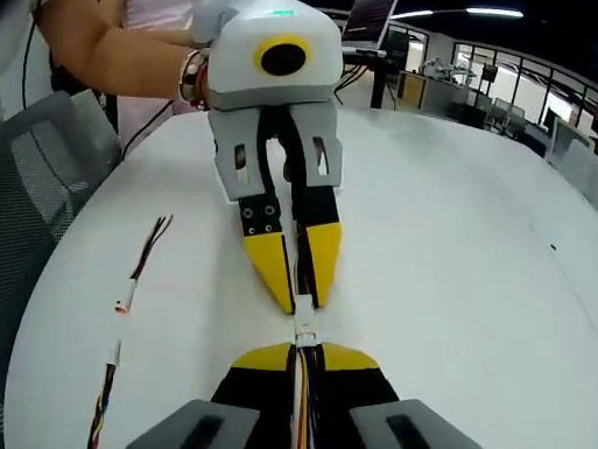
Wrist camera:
The range from the camera to the point at (106, 209) is 22 centimeters.
For the point at (437, 230) versus the point at (431, 151), the deeper object is the point at (431, 151).
The estimated distance from the point at (173, 141) to the point at (398, 257) is 38 centimeters.
Between the point at (173, 141) and the point at (337, 372), the nearer to the camera turns out to be the point at (337, 372).
From the viewpoint of this photo, the point at (318, 181) is 14 centimeters away.
The camera is separated from the point at (398, 257) by 18 centimeters.
